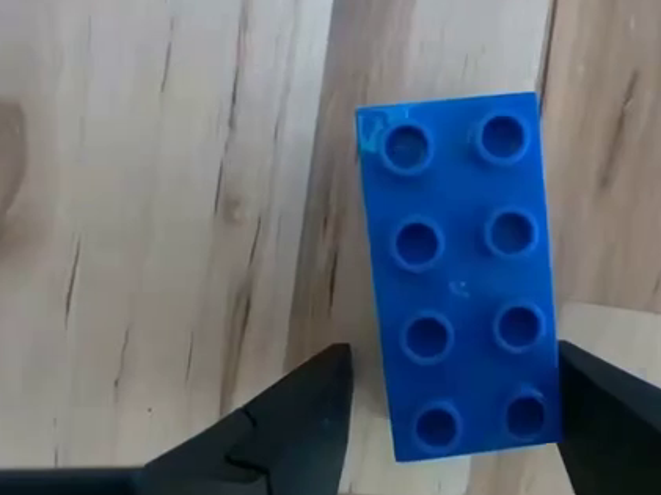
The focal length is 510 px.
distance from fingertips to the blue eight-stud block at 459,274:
2.7 cm
